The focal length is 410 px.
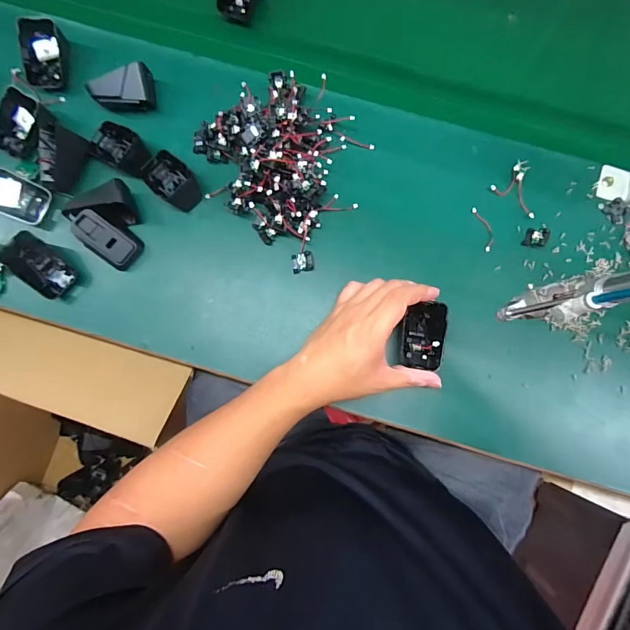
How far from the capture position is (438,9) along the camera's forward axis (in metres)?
0.49

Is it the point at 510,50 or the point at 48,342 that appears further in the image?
the point at 48,342

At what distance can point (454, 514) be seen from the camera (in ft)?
1.42

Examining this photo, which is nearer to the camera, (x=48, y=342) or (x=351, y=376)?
(x=351, y=376)

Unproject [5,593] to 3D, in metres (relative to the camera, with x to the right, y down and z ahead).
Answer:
(-0.228, 0.205, 0.309)

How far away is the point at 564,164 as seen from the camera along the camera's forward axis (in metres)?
0.46

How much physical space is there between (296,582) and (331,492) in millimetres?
137

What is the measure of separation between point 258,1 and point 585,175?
0.43 metres

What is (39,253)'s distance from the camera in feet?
1.47

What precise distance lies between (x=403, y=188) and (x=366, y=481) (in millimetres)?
329

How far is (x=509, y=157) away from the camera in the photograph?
1.508ft

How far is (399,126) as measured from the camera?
0.47 meters

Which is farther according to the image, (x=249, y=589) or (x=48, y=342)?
(x=48, y=342)

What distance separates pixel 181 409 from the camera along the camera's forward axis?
1.960ft

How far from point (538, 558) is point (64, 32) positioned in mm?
1290

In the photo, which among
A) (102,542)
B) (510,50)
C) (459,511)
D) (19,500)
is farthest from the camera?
(19,500)

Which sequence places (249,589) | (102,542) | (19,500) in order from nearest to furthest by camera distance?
(249,589)
(102,542)
(19,500)

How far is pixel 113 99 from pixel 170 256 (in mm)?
182

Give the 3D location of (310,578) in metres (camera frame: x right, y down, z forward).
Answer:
(-0.003, 0.182, 0.290)

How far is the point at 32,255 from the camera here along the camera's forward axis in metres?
0.45

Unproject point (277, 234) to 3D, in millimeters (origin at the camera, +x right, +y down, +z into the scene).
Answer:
(-42, -91, 457)

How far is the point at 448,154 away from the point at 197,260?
31.2 cm

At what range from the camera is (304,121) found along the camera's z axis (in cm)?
44.3
